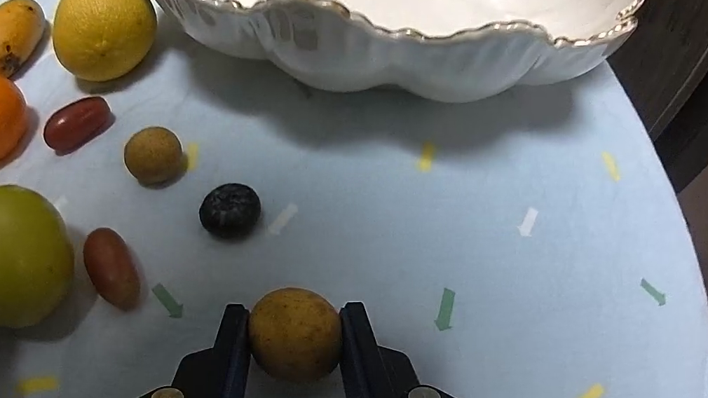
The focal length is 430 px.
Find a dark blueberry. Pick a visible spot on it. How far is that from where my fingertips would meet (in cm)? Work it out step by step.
Where the fingertips would meet: pixel (296, 321), depth ~ 12.9 cm
Dark blueberry: pixel (230, 209), depth ~ 14.7 cm
Forward = object depth - fingertip depth = 14.7 - 12.9 = 1.8 cm
Right of the fingertips ~ -2.3 cm
Down from the fingertips ~ -3.4 cm
Distance = sqrt(forward**2 + right**2 + down**2) = sqrt(1.8**2 + (-2.3)**2 + (-3.4)**2) = 4.5 cm
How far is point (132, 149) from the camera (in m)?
0.158
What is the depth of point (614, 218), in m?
0.150
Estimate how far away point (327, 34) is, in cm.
12.1
